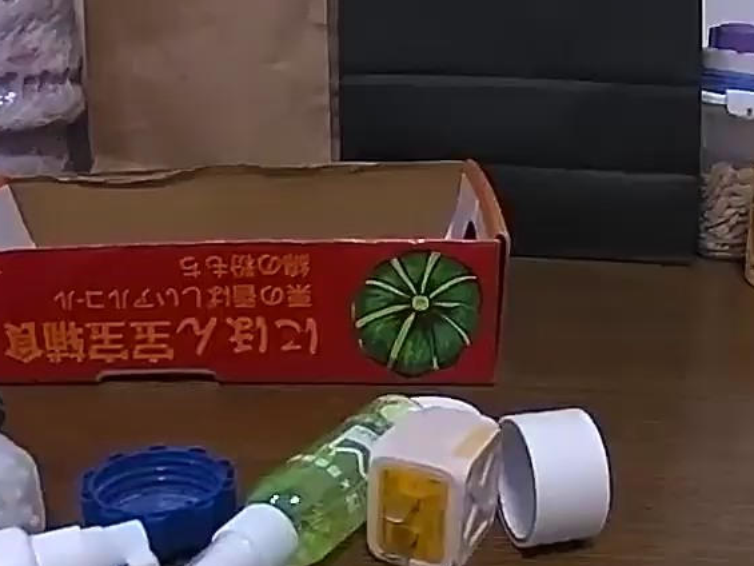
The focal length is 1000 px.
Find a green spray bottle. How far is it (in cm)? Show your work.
Position in the image: (304, 509)
Endpoints: (269, 474), (332, 551)
Span in the image = sqrt((332 - 269)^2 + (551 - 474)^2) = 99 px
Actual span: about 3.2 cm
Distance = focal length * actual span / span in the image = 1000 * 3.2 / 99 = 32.3 cm
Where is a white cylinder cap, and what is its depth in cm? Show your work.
Position in the image: (557, 478)
Endpoints: (555, 410), (555, 542)
Span in the image = 542 - 410 = 132 px
Actual span: about 4.3 cm
Distance = focal length * actual span / span in the image = 1000 * 4.3 / 132 = 32.6 cm
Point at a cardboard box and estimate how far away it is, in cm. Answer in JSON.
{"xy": [364, 274], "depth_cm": 44.7}
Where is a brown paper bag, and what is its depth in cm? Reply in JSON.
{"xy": [208, 8], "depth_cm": 72.0}
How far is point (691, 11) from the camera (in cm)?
60.2
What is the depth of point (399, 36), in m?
0.656
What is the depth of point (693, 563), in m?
0.318
